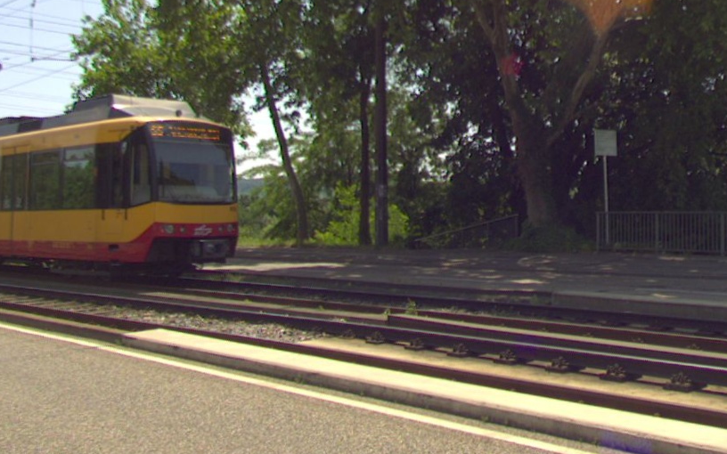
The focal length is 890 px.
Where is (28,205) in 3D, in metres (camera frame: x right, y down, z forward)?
(-7.55, -0.52, 21.96)

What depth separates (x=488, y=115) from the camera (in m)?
31.8

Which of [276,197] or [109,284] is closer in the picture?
[276,197]

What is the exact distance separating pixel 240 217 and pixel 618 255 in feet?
40.8

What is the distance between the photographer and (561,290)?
623 inches

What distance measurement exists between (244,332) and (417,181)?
44.7 m

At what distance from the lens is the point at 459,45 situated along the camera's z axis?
111 feet

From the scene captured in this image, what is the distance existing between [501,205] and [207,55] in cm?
1460

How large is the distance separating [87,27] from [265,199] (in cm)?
2998

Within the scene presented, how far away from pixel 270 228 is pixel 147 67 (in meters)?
25.9

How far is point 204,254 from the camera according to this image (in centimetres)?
1770

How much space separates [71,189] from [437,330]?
12.3 meters

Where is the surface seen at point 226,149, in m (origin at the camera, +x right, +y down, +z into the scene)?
(-2.56, -1.47, 17.73)

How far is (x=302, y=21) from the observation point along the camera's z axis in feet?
85.3

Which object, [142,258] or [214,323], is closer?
[214,323]

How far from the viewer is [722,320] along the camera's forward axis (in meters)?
10.6

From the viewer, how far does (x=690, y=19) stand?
19975mm

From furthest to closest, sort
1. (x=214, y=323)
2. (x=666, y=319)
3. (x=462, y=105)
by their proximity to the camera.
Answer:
(x=462, y=105), (x=214, y=323), (x=666, y=319)

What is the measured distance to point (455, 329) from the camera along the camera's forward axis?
10.8m

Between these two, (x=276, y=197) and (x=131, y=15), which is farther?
(x=131, y=15)

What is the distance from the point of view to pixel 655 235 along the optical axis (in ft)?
79.2

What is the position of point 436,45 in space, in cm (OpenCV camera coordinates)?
(307, -736, 3693)

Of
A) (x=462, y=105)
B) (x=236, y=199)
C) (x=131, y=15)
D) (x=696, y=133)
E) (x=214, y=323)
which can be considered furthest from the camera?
(x=131, y=15)
